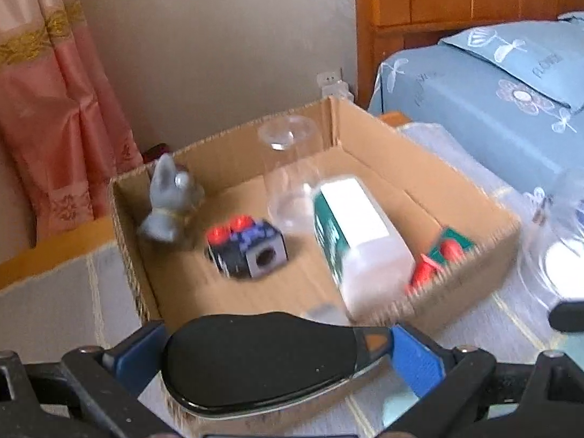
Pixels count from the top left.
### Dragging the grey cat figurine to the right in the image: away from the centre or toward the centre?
Toward the centre.

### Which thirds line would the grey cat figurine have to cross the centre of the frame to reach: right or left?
Right.

